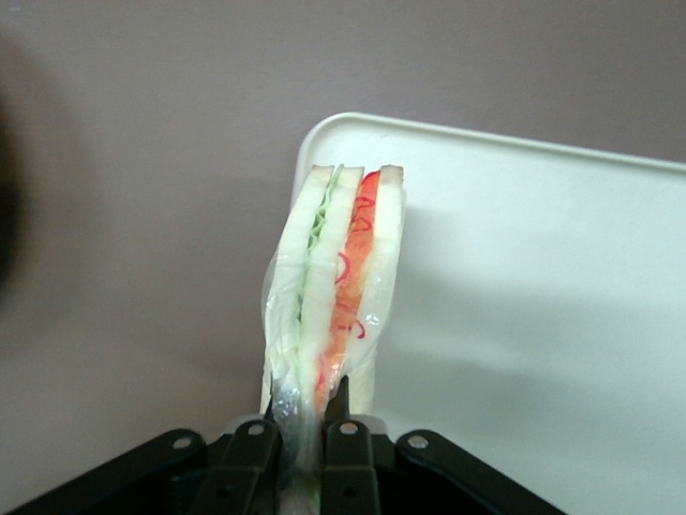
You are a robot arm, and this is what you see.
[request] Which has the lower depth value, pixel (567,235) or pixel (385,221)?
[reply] Pretty sure it's pixel (385,221).
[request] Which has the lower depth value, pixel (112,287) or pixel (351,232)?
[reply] Pretty sure it's pixel (351,232).
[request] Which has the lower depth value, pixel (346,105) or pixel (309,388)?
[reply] Pretty sure it's pixel (309,388).
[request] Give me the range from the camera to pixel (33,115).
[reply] Close to 0.323 m.
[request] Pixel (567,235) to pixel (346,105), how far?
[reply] Around 0.174 m.
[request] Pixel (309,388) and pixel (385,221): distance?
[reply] 0.072 m
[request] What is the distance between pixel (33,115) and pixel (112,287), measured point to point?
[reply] My estimate is 0.146 m.
